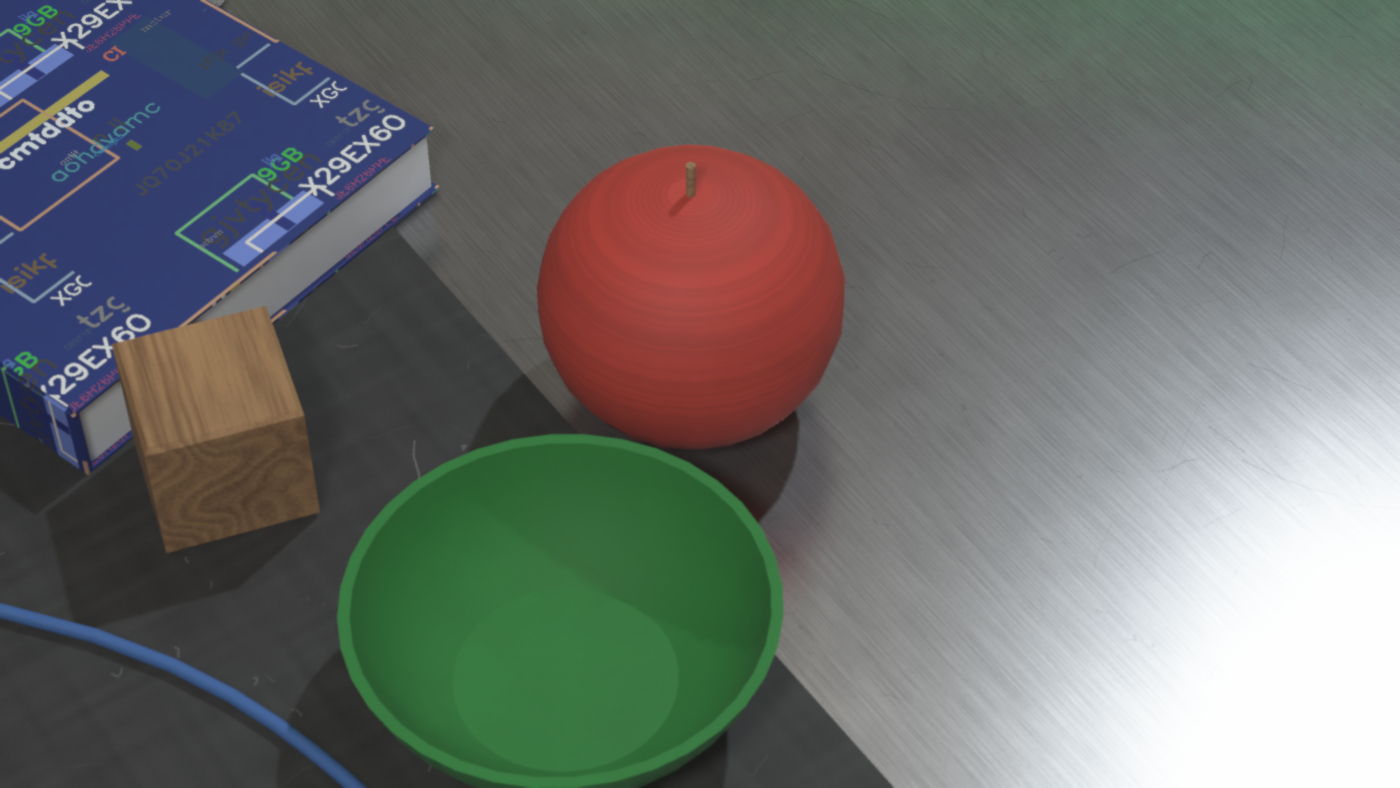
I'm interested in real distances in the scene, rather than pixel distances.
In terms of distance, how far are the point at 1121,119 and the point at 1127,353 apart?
99 mm

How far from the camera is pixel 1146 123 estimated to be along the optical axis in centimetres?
85.4

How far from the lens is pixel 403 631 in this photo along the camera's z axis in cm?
70.3

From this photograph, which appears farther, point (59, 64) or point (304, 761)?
point (59, 64)

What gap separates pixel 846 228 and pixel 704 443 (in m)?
0.11

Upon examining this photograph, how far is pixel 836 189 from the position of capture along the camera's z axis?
83.4cm

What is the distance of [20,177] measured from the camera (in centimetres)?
80.0

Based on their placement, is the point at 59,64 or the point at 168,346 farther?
the point at 59,64

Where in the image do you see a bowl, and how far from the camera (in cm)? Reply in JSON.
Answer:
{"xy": [561, 613], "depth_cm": 72.0}

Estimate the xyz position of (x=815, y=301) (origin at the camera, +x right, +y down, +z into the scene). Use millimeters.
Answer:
(30, -24, 725)

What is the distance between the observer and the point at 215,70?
2.728 ft

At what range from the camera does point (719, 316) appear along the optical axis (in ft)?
2.33

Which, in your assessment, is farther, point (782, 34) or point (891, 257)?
point (782, 34)

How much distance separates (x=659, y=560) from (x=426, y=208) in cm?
16.2

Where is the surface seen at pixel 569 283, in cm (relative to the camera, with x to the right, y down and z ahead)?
(-3.4, -2.9, 72.4)

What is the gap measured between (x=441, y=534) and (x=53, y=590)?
106 millimetres

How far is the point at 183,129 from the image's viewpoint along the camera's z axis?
81.4cm

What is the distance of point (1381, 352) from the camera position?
0.79m
